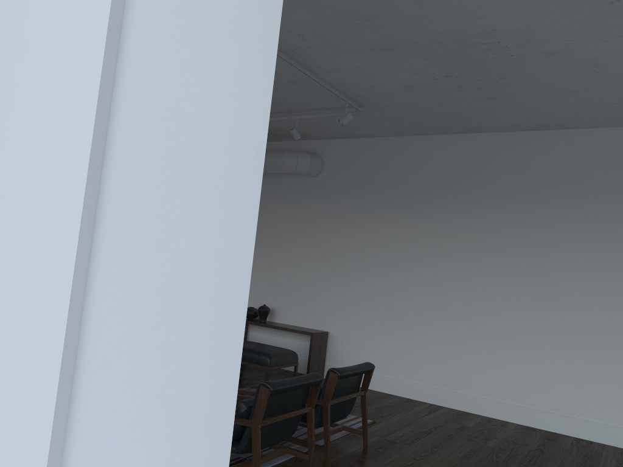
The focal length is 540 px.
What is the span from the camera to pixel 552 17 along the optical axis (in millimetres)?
3555

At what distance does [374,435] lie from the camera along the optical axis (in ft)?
15.8

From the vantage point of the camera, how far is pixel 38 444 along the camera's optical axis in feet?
4.18

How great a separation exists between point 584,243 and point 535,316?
0.93 meters

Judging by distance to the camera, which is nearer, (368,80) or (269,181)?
(368,80)

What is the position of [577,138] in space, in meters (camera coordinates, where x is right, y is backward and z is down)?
(2.86, -5.82, -1.02)

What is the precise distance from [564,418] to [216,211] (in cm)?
575

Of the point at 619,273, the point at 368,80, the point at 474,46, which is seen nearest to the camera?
the point at 474,46

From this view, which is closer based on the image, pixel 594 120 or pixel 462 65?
pixel 462 65

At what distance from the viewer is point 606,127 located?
5676 mm

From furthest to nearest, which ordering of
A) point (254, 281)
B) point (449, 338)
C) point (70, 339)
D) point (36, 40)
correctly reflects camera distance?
point (254, 281) → point (449, 338) → point (36, 40) → point (70, 339)

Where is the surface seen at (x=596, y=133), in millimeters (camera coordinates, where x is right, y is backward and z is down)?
(3023, -5723, -1062)

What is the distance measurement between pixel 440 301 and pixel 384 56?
311 cm

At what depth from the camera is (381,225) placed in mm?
6919

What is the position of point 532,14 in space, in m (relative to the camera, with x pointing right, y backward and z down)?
(1.46, -3.55, -1.44)

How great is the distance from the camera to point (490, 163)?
6.27 meters

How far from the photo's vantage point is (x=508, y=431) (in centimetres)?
544

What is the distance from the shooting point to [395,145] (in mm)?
6938

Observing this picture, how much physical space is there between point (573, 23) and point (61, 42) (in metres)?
3.37

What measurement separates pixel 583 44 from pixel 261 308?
5.02 meters

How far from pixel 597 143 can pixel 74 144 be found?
5.72 metres

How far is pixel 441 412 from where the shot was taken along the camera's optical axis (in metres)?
5.93

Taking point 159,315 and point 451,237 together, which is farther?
point 451,237
